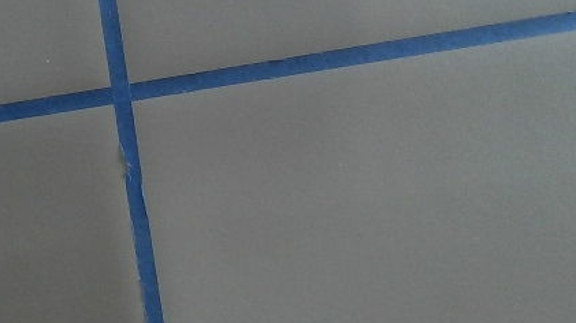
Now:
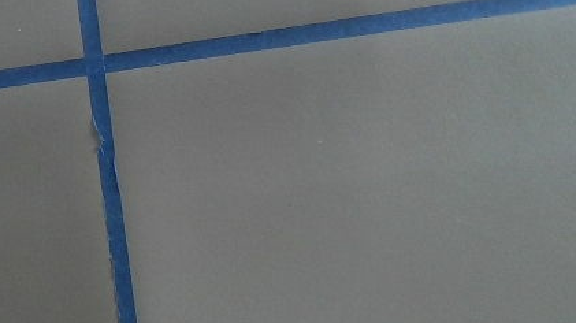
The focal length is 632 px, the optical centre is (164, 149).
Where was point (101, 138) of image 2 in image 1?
[129, 164]
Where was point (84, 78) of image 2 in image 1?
[111, 107]
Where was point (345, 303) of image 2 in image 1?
[368, 319]
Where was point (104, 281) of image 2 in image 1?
[134, 302]
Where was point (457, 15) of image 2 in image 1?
[472, 40]
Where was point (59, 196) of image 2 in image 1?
[89, 221]
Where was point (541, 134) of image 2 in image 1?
[554, 154]
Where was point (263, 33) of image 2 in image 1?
[284, 60]
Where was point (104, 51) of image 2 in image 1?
[130, 80]
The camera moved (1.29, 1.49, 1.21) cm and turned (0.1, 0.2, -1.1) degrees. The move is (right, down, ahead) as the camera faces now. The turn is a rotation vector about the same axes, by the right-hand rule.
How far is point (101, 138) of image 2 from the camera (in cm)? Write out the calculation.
Same point in image 1: (129, 164)
Lens distortion: small
Corrected for the turn = (129, 164) rotated by (-0.1, -0.2, 1.1) degrees = (126, 164)
Disparity in y = 164 - 138 = 26 px
Pixels from centre = 164 - 149 = 15 px
Depth = (focal length × move down - pixels from centre × move ahead) / disparity = (632 × 1.49 - 15 × 1.21) / 26 = (941.68 - 18.15) / 26 = 923.53 / 26 = 35.5 cm
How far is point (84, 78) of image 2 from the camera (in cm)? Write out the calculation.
Same point in image 1: (111, 107)
Lens distortion: small
Corrected for the turn = (111, 107) rotated by (-0.1, -0.2, 1.1) degrees = (110, 107)
Disparity in y = 107 - 78 = 29 px
Pixels from centre = 107 - 149 = -42 px
Depth = (focal length × move down - pixels from centre × move ahead) / disparity = (632 × 1.49 - (-42) × 1.21) / 29 = (941.68 - (-50.82)) / 29 = 992.5 / 29 = 34.2 cm
